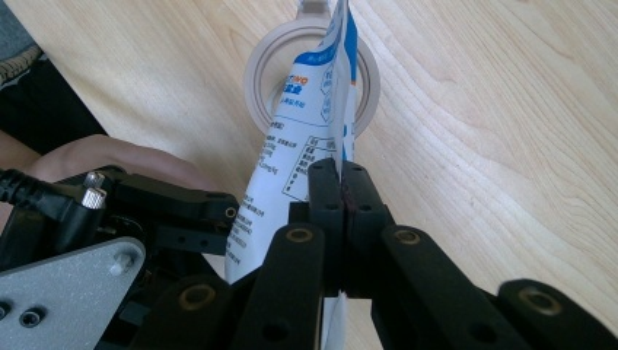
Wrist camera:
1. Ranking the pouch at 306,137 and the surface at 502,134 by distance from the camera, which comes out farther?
the surface at 502,134
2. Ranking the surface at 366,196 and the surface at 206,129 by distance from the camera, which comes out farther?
the surface at 206,129
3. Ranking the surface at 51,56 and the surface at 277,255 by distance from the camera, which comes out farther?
the surface at 51,56
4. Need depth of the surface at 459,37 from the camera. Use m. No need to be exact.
about 0.28 m
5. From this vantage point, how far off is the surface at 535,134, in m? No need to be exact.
about 0.28 m
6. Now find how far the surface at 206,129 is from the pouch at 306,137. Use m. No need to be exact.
about 0.17 m
